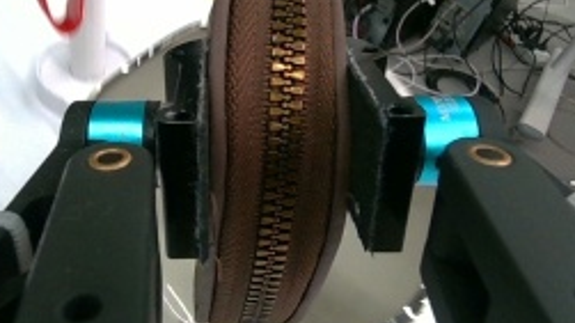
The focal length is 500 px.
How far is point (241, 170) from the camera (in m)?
0.09
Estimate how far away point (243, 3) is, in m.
0.10
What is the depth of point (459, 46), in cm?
155.6
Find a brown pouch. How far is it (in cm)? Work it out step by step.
Pixel: (276, 51)
Edge pixels: (210, 109), (345, 117)
Size in pixels = sqrt((345 - 210)**2 + (117 - 109)**2) = 135 px
Actual size ~ 2.6 cm
Depth = focal length * actual size / size in pixels = 500 * 2.6 / 135 = 9.6 cm
